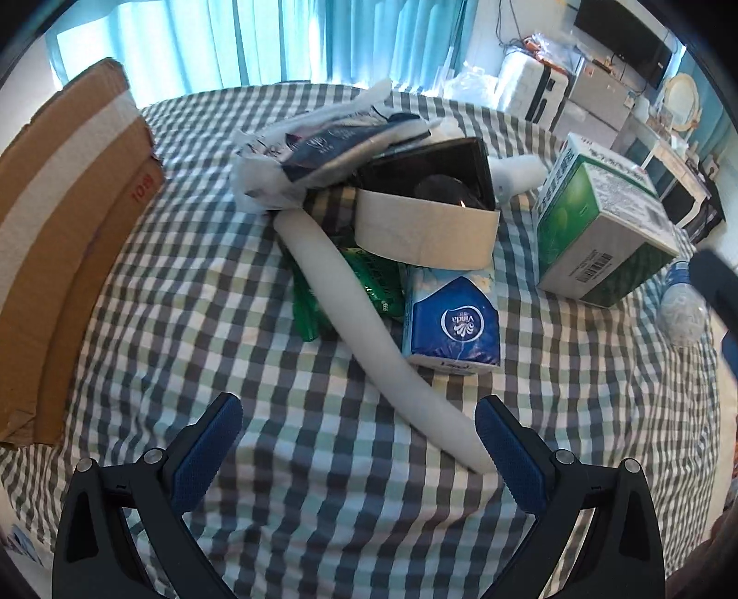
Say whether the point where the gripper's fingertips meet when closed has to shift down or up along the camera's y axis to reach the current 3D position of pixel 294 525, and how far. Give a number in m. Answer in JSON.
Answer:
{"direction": "down", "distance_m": 0.067}

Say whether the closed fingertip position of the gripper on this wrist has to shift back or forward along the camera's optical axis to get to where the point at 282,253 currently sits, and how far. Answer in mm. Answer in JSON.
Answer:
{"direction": "forward", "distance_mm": 39}

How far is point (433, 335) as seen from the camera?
0.124 meters

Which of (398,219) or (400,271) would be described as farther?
(400,271)

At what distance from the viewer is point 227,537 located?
0.332 feet

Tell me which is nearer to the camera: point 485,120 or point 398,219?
point 398,219

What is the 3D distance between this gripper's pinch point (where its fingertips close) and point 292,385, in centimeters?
3.4

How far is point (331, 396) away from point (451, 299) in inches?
2.96

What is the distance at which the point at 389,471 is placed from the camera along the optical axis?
11.9 cm

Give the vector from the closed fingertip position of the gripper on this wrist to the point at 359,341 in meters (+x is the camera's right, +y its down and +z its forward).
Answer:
(0.001, -0.022, 0.003)

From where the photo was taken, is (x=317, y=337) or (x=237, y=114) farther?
(x=237, y=114)

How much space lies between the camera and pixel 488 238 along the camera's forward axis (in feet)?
0.395

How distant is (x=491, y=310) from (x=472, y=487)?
9.1 centimetres

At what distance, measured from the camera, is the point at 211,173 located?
0.199 metres

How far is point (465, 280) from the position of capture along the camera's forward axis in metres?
0.133

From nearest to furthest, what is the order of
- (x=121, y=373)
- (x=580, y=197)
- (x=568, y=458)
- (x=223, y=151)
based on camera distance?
(x=568, y=458), (x=580, y=197), (x=121, y=373), (x=223, y=151)

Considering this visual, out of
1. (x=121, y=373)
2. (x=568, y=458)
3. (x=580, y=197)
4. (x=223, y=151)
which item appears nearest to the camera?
(x=568, y=458)

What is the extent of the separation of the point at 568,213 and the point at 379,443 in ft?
0.557

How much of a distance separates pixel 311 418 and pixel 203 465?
0.224 ft

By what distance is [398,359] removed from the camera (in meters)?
0.134

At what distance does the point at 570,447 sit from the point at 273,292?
0.201 metres

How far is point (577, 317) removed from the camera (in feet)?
0.512

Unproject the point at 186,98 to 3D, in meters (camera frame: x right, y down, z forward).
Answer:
(-0.230, -0.289, 0.243)

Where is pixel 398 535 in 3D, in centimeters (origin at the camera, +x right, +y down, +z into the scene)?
(2.0, 10.7, 10.6)

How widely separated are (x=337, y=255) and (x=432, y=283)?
1.96 inches

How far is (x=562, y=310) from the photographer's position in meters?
0.159

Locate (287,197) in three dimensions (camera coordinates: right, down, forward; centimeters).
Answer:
(-3.9, -6.4, 14.3)
